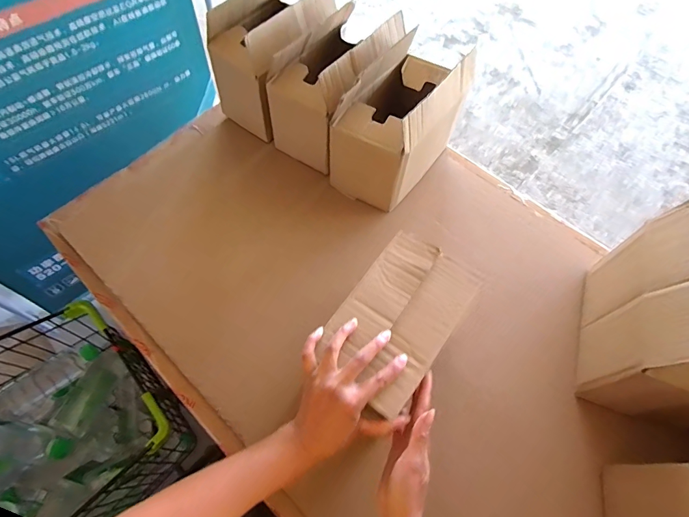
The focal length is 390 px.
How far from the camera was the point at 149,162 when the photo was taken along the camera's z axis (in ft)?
2.482

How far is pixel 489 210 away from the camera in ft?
2.497

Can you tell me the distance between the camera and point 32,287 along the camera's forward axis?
3.731 ft

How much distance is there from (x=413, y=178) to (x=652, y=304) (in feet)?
1.343

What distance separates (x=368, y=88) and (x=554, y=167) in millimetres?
1495

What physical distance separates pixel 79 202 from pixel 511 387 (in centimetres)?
83.3

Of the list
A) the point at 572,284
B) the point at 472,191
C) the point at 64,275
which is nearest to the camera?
the point at 572,284

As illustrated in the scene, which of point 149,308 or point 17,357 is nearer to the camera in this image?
point 149,308

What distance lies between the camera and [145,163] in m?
0.758

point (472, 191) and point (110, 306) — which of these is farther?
point (472, 191)

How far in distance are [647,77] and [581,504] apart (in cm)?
241.3

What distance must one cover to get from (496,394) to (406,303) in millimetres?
276

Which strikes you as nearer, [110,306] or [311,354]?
[311,354]

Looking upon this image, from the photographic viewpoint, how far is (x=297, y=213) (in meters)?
0.762

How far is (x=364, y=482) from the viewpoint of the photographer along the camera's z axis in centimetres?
53.4

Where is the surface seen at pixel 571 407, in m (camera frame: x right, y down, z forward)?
(0.338, 0.223, 0.600)

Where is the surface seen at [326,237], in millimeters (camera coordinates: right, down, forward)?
(-36, -41, 752)

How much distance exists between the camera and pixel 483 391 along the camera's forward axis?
25.67 inches

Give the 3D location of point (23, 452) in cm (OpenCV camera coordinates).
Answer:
(-61.8, 37.2, 72.4)

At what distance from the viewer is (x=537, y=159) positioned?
1850mm

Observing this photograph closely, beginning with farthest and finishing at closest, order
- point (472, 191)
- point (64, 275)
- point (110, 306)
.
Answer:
1. point (64, 275)
2. point (472, 191)
3. point (110, 306)

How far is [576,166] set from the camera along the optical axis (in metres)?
1.876

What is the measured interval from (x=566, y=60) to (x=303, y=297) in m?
2.203
